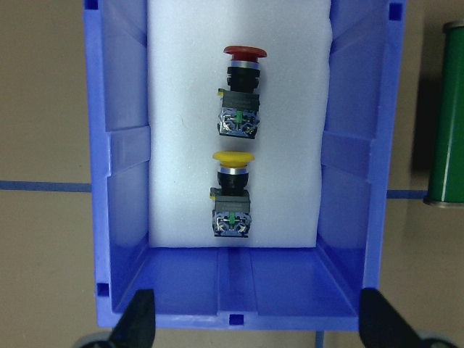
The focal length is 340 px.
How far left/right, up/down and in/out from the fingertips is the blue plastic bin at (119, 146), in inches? Left by 3.8 inches, then up by 2.7 inches, then forward by 3.9 inches.
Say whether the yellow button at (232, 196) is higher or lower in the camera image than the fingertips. Higher.
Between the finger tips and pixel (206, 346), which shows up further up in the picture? The finger tips.
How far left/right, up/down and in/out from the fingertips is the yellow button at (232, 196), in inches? Left by 0.6 inches, then up by 0.9 inches, then forward by 5.9 inches.
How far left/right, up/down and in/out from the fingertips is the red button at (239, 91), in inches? Left by 0.3 inches, then up by 4.6 inches, then forward by 5.7 inches.
